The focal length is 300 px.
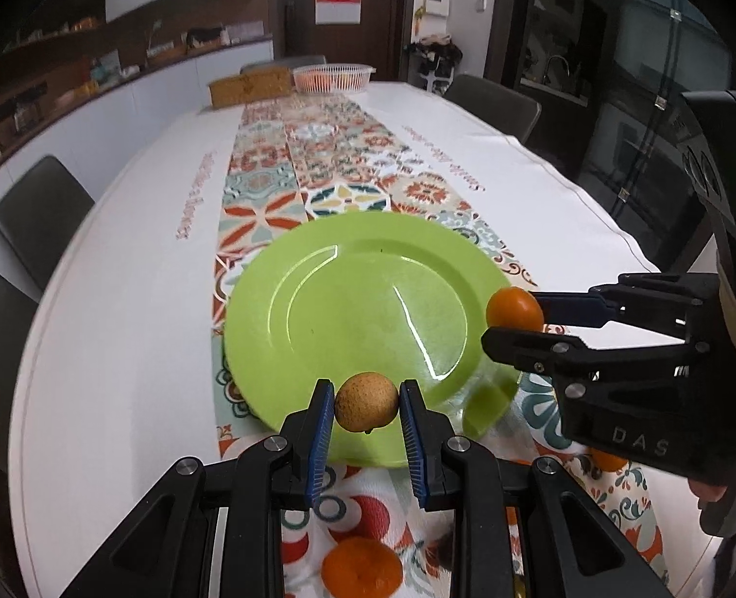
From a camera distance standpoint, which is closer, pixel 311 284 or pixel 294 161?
pixel 311 284

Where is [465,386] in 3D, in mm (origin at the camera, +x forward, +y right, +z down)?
(178, 62, 56)

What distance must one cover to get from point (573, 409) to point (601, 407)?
1.1 cm

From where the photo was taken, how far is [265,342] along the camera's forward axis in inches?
7.50

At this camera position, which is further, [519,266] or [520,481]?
[519,266]

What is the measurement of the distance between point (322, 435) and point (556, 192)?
1.656 ft

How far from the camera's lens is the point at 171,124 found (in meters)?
0.671

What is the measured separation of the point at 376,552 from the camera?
103 millimetres

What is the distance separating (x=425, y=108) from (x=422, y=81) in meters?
1.507

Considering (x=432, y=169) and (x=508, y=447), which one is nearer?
(x=508, y=447)

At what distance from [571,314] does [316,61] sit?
1.284 metres

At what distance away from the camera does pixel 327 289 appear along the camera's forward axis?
0.233 metres

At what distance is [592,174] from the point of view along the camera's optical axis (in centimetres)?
103.2

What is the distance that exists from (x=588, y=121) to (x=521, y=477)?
174.9cm

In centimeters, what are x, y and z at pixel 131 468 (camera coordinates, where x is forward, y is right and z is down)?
(13.3, -16.5, 11.6)

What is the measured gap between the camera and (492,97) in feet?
1.986

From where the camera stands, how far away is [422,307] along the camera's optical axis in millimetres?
226

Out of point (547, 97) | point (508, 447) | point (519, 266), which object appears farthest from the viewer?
point (547, 97)

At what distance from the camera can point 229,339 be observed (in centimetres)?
18.2

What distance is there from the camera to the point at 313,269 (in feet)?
0.799

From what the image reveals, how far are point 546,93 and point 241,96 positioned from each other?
2045 millimetres

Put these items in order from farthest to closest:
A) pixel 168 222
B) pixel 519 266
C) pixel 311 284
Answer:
pixel 168 222, pixel 519 266, pixel 311 284

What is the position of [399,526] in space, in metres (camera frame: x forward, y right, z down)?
(0.132, 0.018, 0.128)
